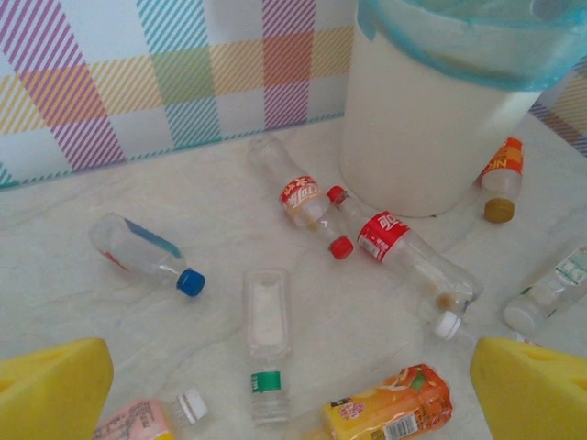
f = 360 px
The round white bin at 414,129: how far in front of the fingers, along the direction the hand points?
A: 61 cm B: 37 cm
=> B
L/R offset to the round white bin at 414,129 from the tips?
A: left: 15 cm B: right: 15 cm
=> B
